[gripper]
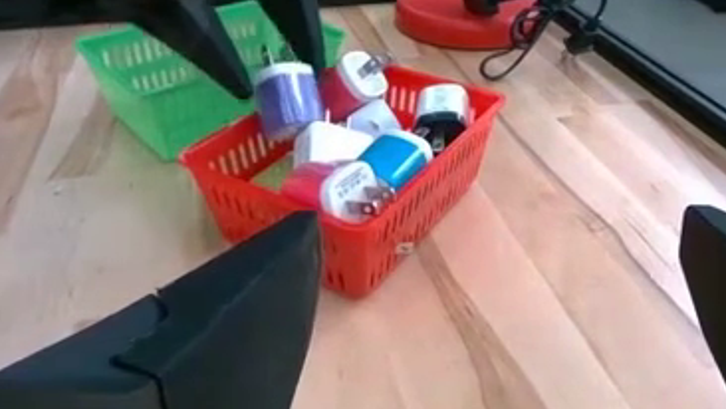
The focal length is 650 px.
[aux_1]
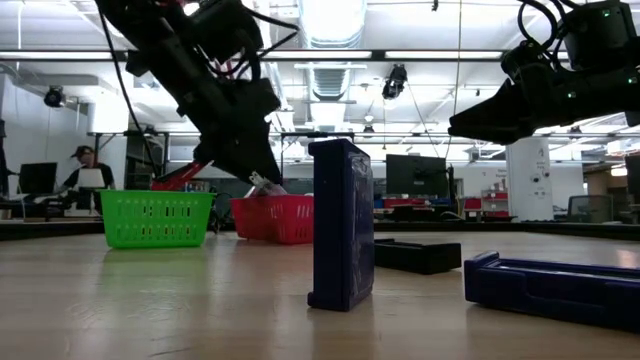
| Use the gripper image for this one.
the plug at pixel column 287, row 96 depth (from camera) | 13.3 in |
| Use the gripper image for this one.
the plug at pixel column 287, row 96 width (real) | 1.4 in |
